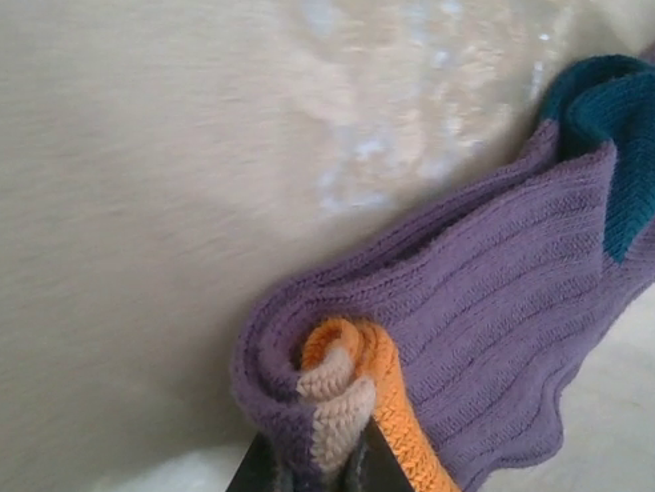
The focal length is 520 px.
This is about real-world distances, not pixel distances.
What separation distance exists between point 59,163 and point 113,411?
0.04 meters

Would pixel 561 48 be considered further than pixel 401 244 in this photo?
Yes

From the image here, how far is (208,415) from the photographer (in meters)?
0.09

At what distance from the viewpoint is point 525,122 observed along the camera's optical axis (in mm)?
133

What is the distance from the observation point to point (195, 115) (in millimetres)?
79

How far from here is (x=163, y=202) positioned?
0.08 metres

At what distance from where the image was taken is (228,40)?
0.262 ft

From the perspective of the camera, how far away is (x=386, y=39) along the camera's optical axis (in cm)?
9.9

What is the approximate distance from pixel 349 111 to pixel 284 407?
5.4cm

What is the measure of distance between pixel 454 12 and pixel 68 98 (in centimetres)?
7.9

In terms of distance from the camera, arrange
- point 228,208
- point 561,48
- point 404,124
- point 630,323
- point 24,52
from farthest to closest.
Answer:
point 630,323
point 561,48
point 404,124
point 228,208
point 24,52

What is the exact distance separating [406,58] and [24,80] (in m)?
0.07

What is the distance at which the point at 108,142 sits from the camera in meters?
0.07

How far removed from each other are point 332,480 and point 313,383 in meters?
0.01

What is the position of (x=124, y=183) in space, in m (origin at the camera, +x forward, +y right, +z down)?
(0.075, -0.030, -0.009)

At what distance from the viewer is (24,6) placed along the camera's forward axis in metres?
0.06

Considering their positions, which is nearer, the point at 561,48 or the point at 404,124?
the point at 404,124

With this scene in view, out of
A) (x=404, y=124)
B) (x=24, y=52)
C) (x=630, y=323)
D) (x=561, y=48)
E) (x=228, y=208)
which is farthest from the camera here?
(x=630, y=323)

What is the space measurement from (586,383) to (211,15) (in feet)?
0.61

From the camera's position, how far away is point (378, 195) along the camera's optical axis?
10.7 centimetres

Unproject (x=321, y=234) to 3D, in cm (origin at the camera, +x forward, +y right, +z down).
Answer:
(10.0, -0.1, -0.2)

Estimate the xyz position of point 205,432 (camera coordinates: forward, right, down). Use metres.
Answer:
(0.094, -0.022, 0.034)

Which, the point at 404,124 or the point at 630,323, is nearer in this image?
the point at 404,124
